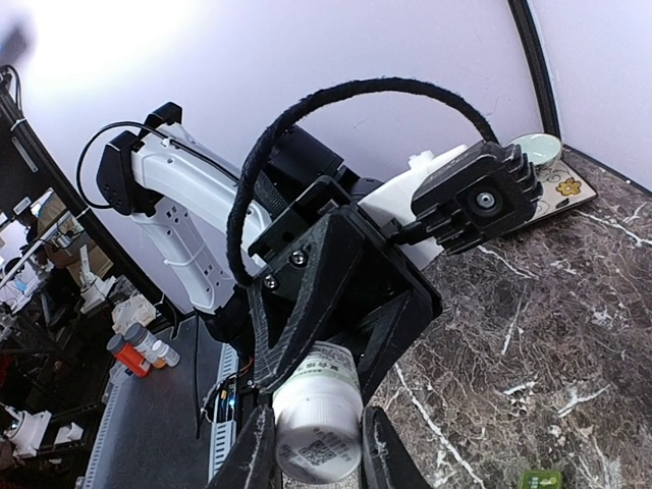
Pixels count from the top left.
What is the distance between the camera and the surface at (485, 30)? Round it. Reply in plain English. The surface at (485, 30) sits 55 cm from the camera.
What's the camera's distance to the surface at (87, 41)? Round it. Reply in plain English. The camera's distance to the surface at (87, 41) comes out to 48 cm.
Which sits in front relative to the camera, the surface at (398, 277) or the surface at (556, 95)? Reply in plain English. Of the two, the surface at (398, 277) and the surface at (556, 95), the one nearest the camera is the surface at (398, 277).
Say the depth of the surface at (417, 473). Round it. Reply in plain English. The estimated depth of the surface at (417, 473) from the camera is 6 cm.
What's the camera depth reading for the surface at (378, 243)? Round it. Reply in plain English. The surface at (378, 243) is at a depth of 17 cm.
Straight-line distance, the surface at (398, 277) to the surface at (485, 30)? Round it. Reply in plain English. The surface at (398, 277) and the surface at (485, 30) sit about 67 cm from each other.
